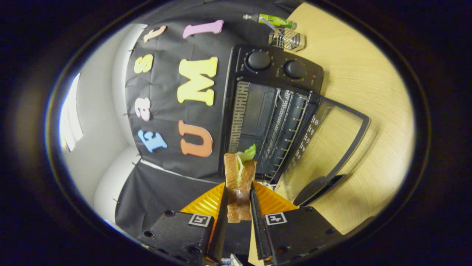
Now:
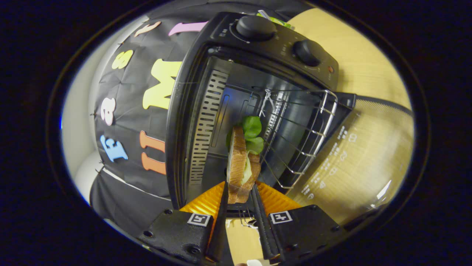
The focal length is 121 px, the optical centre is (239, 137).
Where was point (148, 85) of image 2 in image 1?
[179, 83]
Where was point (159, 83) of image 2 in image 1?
[189, 80]
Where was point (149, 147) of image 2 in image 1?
[187, 134]
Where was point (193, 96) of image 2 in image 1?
[233, 103]
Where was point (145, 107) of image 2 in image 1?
[180, 101]
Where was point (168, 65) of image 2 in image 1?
[194, 64]
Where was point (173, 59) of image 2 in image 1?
[197, 58]
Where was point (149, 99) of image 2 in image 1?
[183, 94]
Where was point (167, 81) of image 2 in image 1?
[197, 78]
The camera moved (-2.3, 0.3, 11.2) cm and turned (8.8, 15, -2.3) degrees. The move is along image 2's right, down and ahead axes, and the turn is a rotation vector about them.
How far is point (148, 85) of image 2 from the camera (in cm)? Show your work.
In image 1: (179, 83)
Lens distortion: too large to triangulate
Estimated depth ~ 53.0 cm
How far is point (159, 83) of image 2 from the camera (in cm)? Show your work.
In image 1: (189, 80)
Lens distortion: too large to triangulate
Estimated depth ~ 52.7 cm
